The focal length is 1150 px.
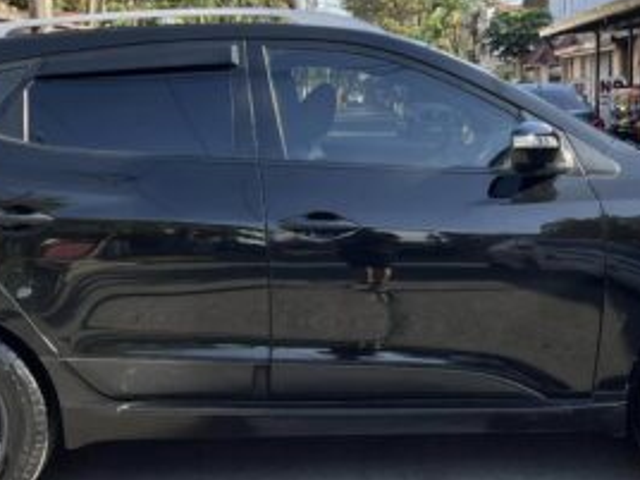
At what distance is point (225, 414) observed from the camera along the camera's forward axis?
13.8 ft

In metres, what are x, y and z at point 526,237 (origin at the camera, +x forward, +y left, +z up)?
(4.13, -0.74, 0.01)

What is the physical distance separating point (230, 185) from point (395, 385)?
3.08 feet

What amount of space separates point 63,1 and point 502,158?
2587 cm

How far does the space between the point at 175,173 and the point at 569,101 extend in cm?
1644

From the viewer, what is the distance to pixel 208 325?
4.16 m

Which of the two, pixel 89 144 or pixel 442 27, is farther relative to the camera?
pixel 442 27

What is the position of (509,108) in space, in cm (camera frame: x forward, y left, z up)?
(424, -70, 49)

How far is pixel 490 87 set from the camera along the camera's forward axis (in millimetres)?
4255

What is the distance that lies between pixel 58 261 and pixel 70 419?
59cm

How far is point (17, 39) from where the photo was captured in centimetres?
435

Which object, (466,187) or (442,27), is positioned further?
(442,27)

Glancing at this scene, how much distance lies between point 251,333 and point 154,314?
1.17 ft

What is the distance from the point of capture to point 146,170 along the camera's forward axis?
4.16m

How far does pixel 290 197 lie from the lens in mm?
4129

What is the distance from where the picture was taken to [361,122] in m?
4.26

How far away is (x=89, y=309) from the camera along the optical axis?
4139 mm

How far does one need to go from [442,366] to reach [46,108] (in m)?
1.73

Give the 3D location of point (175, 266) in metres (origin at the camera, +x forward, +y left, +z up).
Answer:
(4.11, 0.51, -0.09)

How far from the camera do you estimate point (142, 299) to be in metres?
4.14
